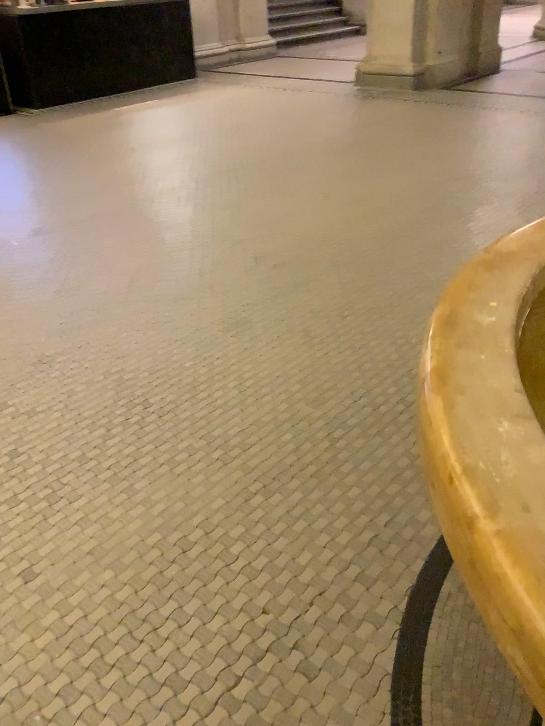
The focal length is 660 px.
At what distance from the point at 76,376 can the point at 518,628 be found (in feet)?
6.97

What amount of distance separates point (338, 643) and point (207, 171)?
3.97m

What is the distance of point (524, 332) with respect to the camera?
1.20 meters

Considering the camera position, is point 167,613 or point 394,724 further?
point 167,613

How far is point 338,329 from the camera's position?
2.70 m

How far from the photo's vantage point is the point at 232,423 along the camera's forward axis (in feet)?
7.13

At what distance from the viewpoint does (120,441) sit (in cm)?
212

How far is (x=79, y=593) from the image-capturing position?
1.60 metres

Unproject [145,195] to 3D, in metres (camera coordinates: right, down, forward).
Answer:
(-0.84, -1.11, 4.37)

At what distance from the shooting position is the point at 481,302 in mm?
1087

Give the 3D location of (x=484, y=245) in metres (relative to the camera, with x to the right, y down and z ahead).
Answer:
(1.11, -0.61, 3.45)

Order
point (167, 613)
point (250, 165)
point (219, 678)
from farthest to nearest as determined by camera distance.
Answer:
point (250, 165)
point (167, 613)
point (219, 678)

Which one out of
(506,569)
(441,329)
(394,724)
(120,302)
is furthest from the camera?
(120,302)

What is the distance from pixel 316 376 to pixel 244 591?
3.21ft

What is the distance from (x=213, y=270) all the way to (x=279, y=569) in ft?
6.31

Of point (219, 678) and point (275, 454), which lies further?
point (275, 454)

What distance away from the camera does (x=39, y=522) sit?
183cm

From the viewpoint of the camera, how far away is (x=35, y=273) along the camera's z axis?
132 inches

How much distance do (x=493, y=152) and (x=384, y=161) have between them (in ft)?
2.77

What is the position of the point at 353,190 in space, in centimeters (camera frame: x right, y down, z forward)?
(53, -113, 431)

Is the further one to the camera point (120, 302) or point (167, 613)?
point (120, 302)

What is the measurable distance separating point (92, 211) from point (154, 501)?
2753 mm

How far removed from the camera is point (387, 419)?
7.09 ft
